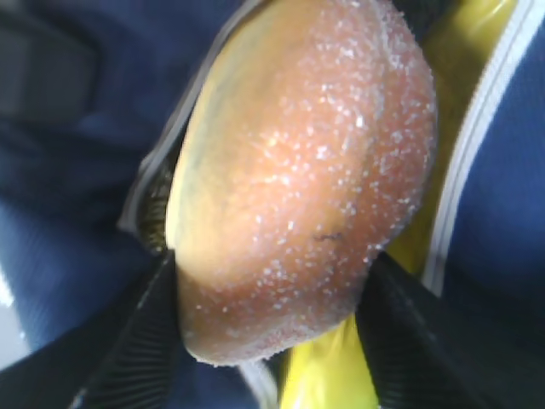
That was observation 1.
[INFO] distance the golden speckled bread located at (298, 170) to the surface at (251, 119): 1.4 centimetres
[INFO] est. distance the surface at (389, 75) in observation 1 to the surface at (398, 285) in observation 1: 4.5 centimetres
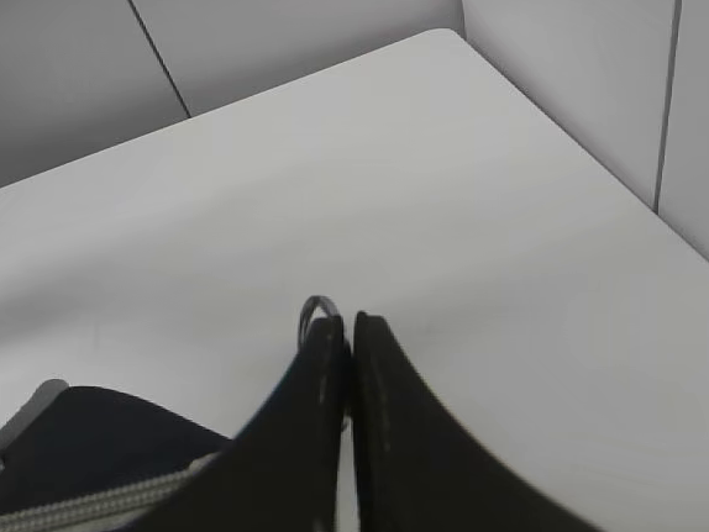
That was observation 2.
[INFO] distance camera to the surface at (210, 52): 73.8 centimetres
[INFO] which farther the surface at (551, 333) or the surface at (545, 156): the surface at (545, 156)
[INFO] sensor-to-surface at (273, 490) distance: 6.7 centimetres
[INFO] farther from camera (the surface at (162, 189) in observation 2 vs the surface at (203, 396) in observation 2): the surface at (162, 189) in observation 2
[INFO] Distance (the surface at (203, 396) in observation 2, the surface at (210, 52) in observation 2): 47.3 centimetres
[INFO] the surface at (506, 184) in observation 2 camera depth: 51.1 centimetres
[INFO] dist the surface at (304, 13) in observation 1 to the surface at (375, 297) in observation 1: 6.6 centimetres
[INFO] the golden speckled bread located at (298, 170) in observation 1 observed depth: 8.2 centimetres
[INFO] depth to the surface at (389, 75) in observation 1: 8.6 centimetres
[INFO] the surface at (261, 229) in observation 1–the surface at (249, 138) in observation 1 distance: 1.9 centimetres
